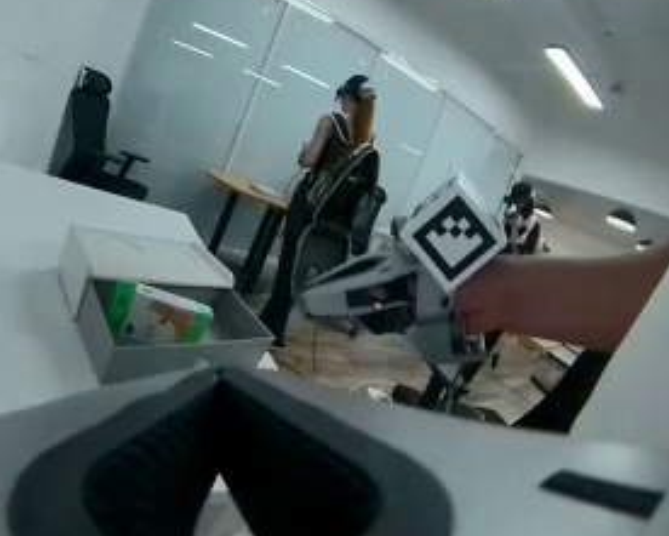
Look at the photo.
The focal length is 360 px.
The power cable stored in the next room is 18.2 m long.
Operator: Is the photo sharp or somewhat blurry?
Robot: It is somewhat blurry, with soft detail throughout.
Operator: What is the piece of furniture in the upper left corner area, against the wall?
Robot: It is a black office chair with a headrest and armrests.
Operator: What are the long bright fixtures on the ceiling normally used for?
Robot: They are used to light the room.
Operator: Is the point at column 156, row 309 more than 2 feet from where the picture was taken?
Robot: no
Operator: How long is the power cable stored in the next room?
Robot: 18.2 m
